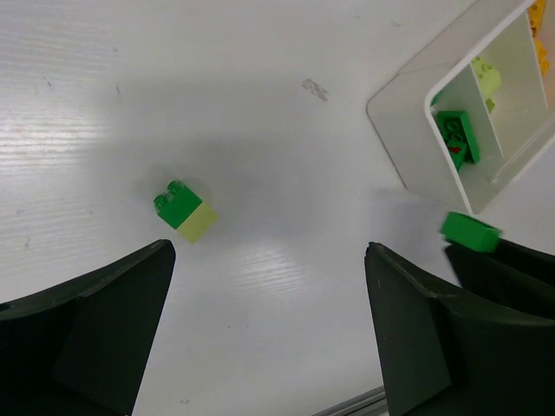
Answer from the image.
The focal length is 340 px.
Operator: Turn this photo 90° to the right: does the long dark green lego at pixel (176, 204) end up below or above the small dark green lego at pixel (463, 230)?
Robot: Above
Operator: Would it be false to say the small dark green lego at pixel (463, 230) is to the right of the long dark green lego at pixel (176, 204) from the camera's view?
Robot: No
